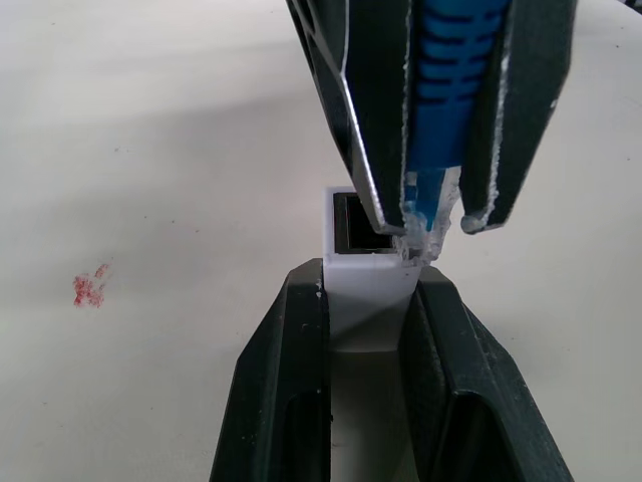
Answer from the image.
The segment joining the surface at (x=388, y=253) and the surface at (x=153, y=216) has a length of 8.4 cm.
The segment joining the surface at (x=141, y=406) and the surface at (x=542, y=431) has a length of 8.0 cm.
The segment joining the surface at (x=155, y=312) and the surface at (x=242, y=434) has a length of 5.8 cm.
